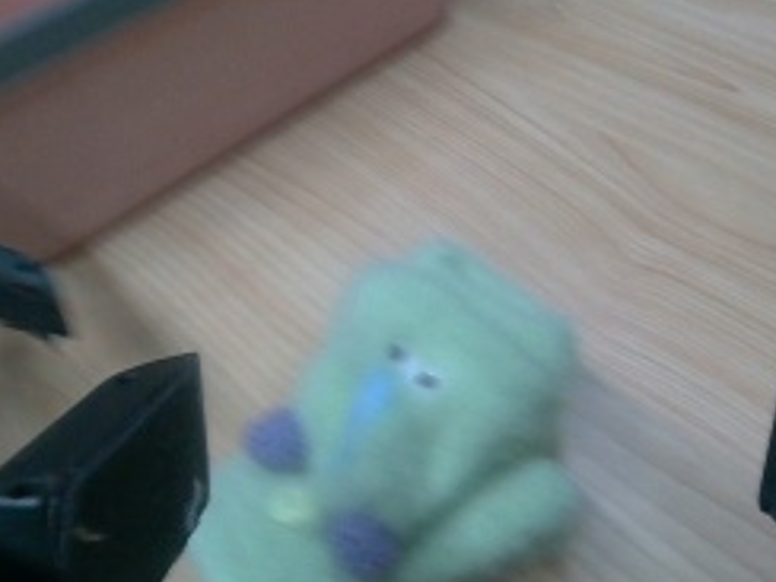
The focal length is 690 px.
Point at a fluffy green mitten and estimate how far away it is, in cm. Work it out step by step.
Position in the image: (395, 491)
Endpoints: (286, 408), (503, 570)
Size in pixels = √((503 - 286)² + (570 - 408)²) = 271 px
True size ≈ 6.9 cm
Distance from the camera = focal length · true size / size in pixels = 690 · 6.9 / 271 = 17.6 cm
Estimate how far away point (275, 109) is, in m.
0.297
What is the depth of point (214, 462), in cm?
21.9
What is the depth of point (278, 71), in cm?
28.6
